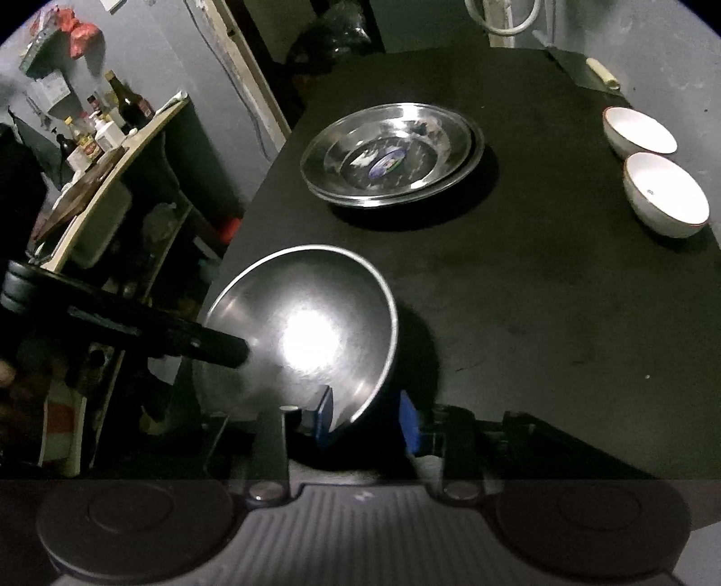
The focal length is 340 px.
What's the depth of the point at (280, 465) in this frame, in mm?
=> 65
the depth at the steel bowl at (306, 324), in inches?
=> 7.4
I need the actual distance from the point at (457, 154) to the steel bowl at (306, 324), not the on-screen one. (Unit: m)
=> 0.189
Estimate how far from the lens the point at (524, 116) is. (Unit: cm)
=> 29.9
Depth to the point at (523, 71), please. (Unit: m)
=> 0.358
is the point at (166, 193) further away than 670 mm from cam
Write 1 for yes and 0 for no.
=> 1
